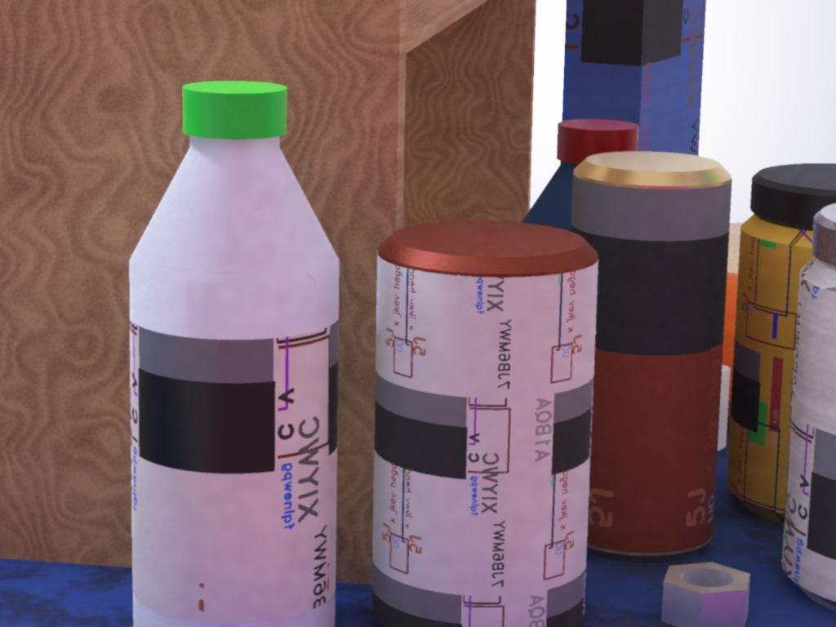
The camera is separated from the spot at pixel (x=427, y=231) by 0.632 m.
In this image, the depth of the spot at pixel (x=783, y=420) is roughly 0.736 m.
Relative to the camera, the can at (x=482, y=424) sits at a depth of 0.602 m.
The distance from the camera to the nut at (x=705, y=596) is 0.641 m.
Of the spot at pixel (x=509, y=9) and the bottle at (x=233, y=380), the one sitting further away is the spot at pixel (x=509, y=9).
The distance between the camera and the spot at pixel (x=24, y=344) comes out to 0.680 m.
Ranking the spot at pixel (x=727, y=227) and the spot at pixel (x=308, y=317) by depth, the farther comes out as the spot at pixel (x=727, y=227).
